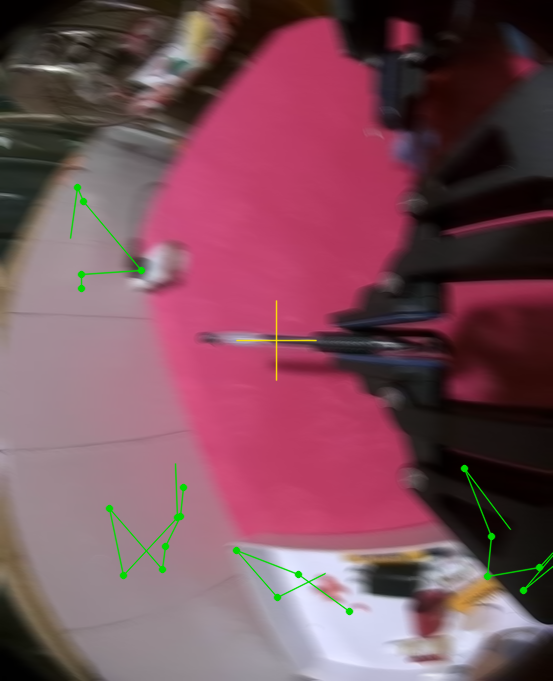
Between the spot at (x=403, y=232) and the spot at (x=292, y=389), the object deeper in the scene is the spot at (x=292, y=389).
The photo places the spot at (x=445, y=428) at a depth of 56 mm.
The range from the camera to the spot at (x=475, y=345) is 121 mm.
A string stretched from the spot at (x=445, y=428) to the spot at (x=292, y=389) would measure 155 mm.
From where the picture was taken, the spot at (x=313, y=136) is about 195 mm away.
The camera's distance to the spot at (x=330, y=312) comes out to 187 mm.
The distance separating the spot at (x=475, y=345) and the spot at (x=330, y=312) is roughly 105 mm.
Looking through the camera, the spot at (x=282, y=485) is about 208 mm away.
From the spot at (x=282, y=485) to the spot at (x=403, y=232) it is 222 mm.
